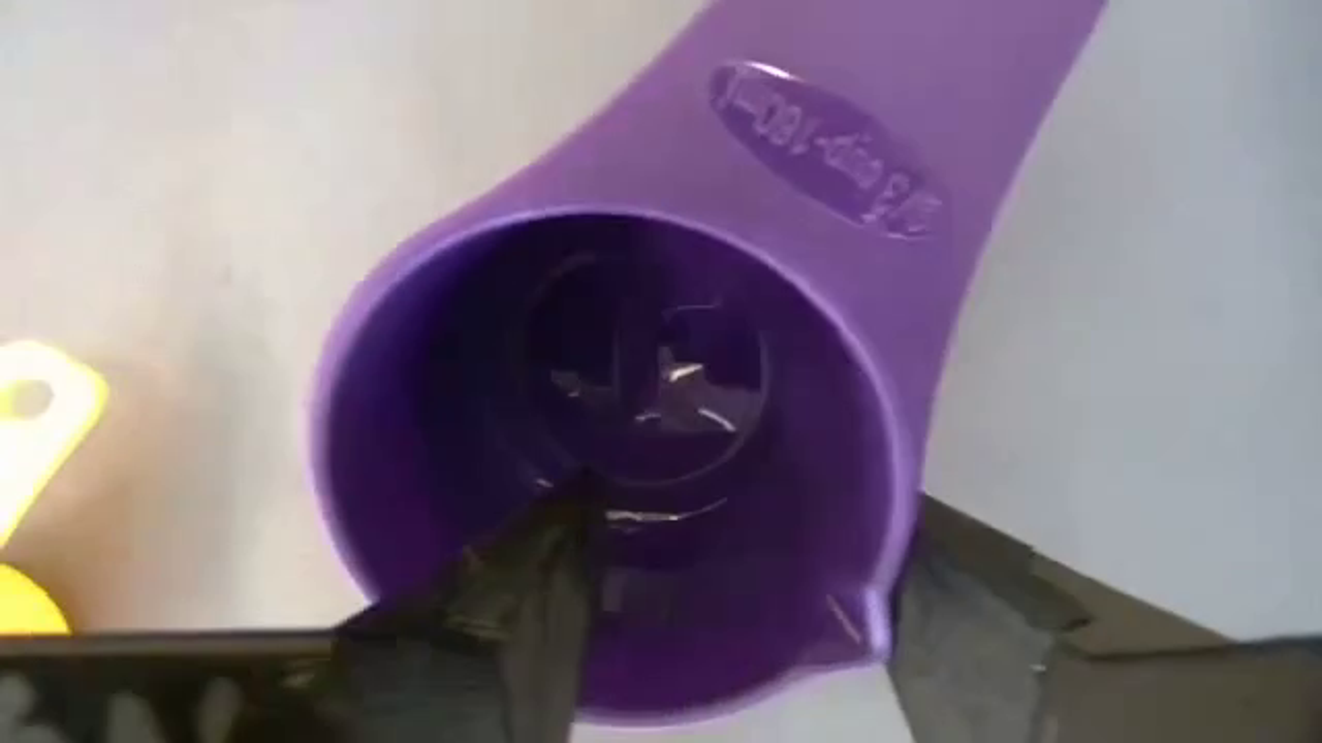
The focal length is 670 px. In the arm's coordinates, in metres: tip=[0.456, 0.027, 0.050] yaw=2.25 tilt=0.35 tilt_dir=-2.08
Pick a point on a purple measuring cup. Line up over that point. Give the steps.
Purple measuring cup: at (618, 393)
Where the gripper would land: (733, 473)
Gap right in the picture ≈ -0.023 m
Gap up in the picture ≈ 0.016 m
Picture right, in the arm's axes = (cos(yaw), sin(yaw)) = (cos(2.25), sin(2.25)) = (-0.628, 0.778)
Picture up, in the arm's axes = (-sin(yaw), cos(yaw)) = (-0.778, -0.628)
Move = gap right · picture right + gap up · picture up = -0.023 · (-0.628, 0.778) + 0.016 · (-0.778, -0.628) = (0.002, -0.028) m
Target = tip + move = (0.456, 0.027) + (0.002, -0.028) = (0.458, -0.001) m
Length of the move = √(0.002² + (-0.028)²) = 0.028 m
Lined up already (within 0.02 m)? 0.028 ≥ 0.02, so no
